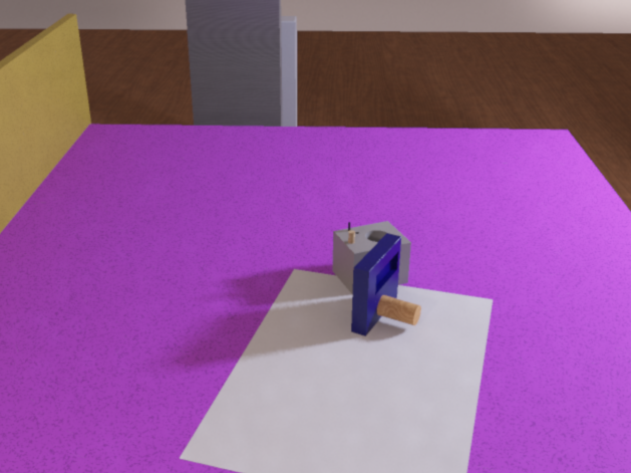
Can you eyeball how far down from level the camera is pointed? Around 28°.
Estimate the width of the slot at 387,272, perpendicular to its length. Around 1.3 in.
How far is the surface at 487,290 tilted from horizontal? Around 0°.
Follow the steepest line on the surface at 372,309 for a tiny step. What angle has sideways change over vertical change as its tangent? Around 0°.
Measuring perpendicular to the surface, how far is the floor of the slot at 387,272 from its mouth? Around 0.4 in.
